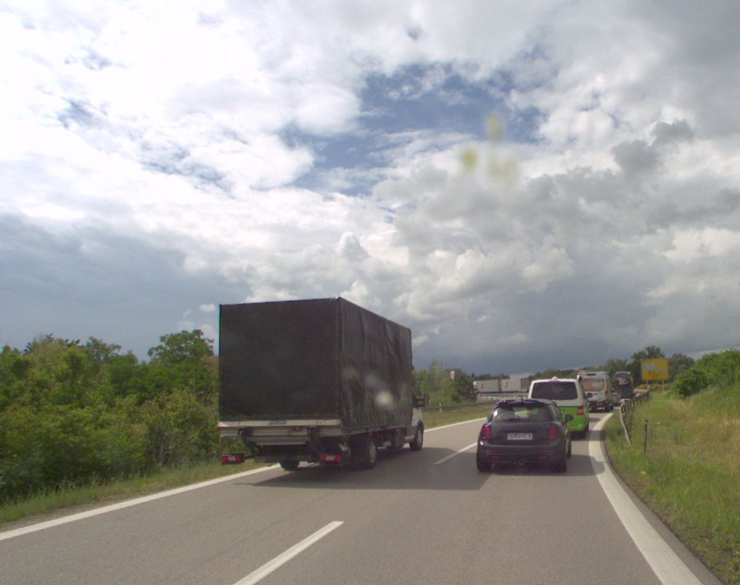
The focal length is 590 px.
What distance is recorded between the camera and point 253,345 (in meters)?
10.7

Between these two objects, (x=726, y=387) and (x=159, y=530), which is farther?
(x=726, y=387)

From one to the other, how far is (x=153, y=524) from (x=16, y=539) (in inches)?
52.2

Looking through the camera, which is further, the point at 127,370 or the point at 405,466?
the point at 127,370

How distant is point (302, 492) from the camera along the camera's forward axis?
9.37 m

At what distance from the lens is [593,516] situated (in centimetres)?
642

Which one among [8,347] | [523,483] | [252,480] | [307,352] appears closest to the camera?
[523,483]

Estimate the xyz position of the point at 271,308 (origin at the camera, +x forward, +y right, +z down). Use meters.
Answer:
(10.71, -1.59, 0.32)

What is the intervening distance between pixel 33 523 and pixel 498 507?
5842 mm

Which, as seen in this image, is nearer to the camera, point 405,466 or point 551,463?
point 551,463

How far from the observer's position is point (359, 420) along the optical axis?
11.2 meters

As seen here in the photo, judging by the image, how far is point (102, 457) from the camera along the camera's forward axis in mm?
16329

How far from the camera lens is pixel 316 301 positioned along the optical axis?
10443 millimetres

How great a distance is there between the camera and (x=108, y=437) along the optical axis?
17.1 m

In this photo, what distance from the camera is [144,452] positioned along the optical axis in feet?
65.2

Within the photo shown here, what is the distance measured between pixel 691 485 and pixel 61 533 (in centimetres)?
840

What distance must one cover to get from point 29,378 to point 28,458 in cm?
633

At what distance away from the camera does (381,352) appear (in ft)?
42.0

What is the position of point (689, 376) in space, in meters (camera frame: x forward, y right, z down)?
(60.73, 36.10, 8.89)

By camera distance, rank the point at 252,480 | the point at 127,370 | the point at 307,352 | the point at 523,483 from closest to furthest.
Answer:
the point at 523,483
the point at 307,352
the point at 252,480
the point at 127,370

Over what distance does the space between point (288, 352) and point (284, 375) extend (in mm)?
388

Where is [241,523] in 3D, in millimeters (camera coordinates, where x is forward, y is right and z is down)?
(7231, -1513, 2780)

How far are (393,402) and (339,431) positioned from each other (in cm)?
321
